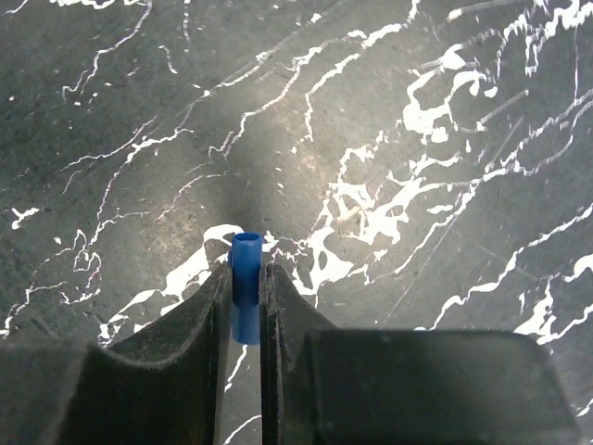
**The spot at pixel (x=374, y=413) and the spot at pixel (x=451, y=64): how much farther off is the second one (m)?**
Just about 0.159 metres.

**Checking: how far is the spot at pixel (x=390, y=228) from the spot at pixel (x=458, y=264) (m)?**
About 0.041 metres apart.

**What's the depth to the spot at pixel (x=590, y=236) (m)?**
About 0.214 metres from the camera.

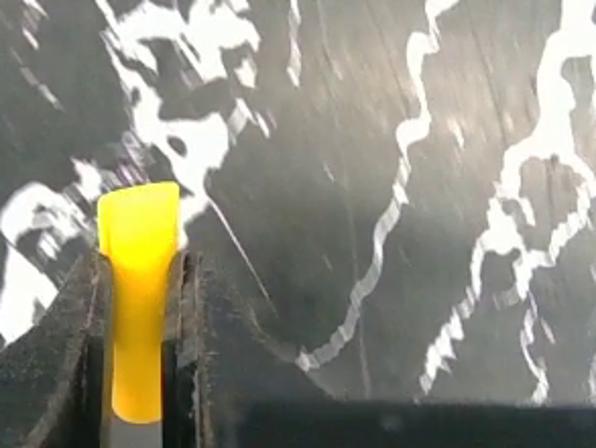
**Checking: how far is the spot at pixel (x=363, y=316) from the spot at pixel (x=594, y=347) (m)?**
About 0.061 metres apart.

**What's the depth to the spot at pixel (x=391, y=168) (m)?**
About 0.249 metres from the camera.

